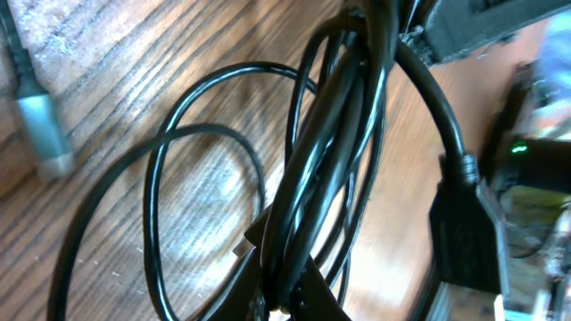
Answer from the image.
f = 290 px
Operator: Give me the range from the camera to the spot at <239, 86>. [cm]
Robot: about 14.4 centimeters
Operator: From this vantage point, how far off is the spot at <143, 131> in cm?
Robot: about 12.0 centimeters
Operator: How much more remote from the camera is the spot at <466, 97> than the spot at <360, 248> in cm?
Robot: about 7.7 centimeters
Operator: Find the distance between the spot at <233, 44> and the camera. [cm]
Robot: about 13.8 centimeters
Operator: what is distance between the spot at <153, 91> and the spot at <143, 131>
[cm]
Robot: about 1.7 centimeters
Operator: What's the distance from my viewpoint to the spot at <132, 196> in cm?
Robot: about 12.2 centimeters
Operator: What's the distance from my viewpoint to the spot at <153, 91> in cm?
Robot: about 12.0 centimeters
